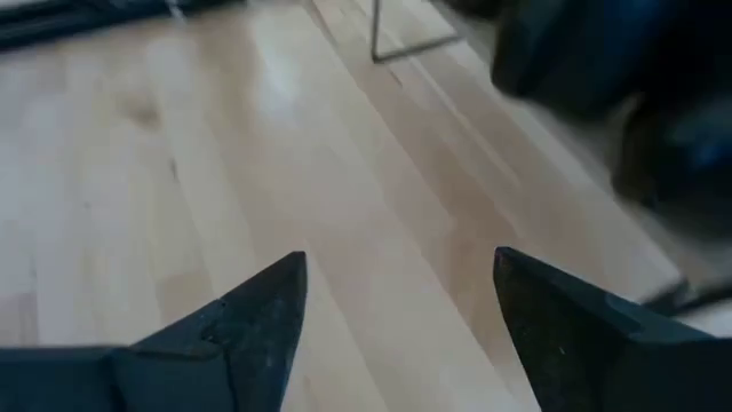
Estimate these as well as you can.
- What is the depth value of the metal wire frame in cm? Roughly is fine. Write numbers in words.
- Fifty-one centimetres
